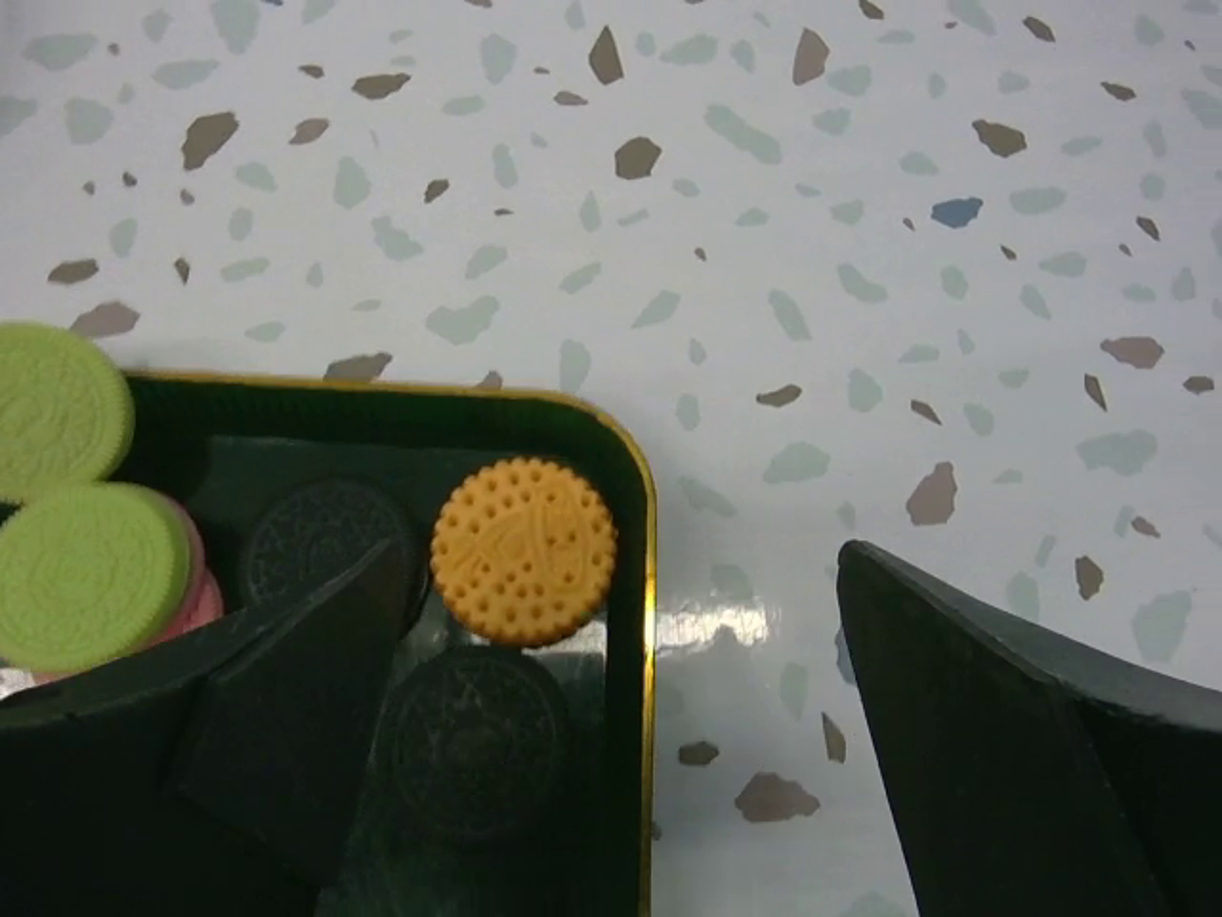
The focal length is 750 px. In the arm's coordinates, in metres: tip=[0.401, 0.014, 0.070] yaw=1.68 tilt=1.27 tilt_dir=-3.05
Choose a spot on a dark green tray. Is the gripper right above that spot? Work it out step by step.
Dark green tray: at (226, 444)
Spot straight below the gripper: (612, 608)
Gap right in the picture ≈ -0.107 m
Gap up in the picture ≈ 0.046 m
Picture right, in the arm's axes = (cos(yaw), sin(yaw)) = (cos(1.68), sin(1.68)) = (-0.109, 0.994)
Picture up, in the arm's axes = (-sin(yaw), cos(yaw)) = (-0.994, -0.109)
Move = gap right × picture right + gap up × picture up = -0.107 × (-0.109, 0.994) + 0.046 × (-0.994, -0.109) = (-0.034, -0.111) m
Target = tip + move = (0.401, 0.014) + (-0.034, -0.111) = (0.367, -0.097) m
Distance to move = √((-0.034)² + (-0.111)²) = 0.116 m
Lined up (within 0.02 m)? 0.116 ≥ 0.02, so no
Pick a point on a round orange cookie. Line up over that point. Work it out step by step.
Round orange cookie: at (524, 535)
Spot straight below the gripper: (612, 608)
Gap right in the picture ≈ -0.022 m
Gap up in the picture ≈ 0.018 m
Picture right, in the arm's axes = (cos(yaw), sin(yaw)) = (cos(1.68), sin(1.68)) = (-0.109, 0.994)
Picture up, in the arm's axes = (-sin(yaw), cos(yaw)) = (-0.994, -0.109)
Move = gap right × picture right + gap up × picture up = -0.022 × (-0.109, 0.994) + 0.018 × (-0.994, -0.109) = (-0.015, -0.024) m
Target = tip + move = (0.401, 0.014) + (-0.015, -0.024) = (0.386, -0.010) m
Distance to move = √((-0.015)² + (-0.024)²) = 0.028 m
Lined up before the move (within 0.02 m)? 0.028 ≥ 0.02, so no
